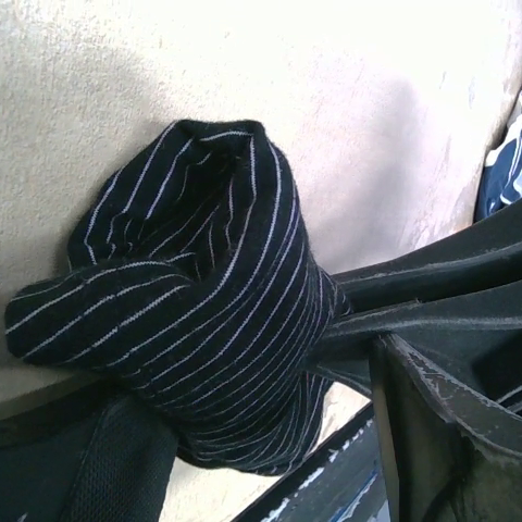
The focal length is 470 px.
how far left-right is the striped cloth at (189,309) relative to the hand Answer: The sideways correction needed to align the end effector with the striped cloth at (189,309) is 1.8 centimeters left.
